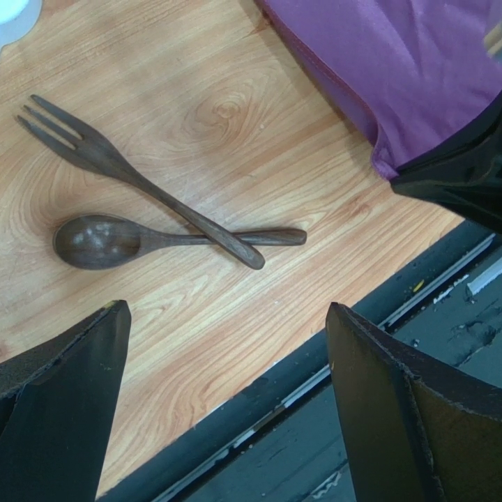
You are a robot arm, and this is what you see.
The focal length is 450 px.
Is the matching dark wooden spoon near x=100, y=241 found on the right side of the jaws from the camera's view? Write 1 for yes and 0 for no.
0
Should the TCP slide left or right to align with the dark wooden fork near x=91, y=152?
Left.
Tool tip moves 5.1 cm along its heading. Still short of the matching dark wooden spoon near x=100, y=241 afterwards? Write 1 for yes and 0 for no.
1
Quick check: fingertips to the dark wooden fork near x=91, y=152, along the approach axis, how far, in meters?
0.129 m.
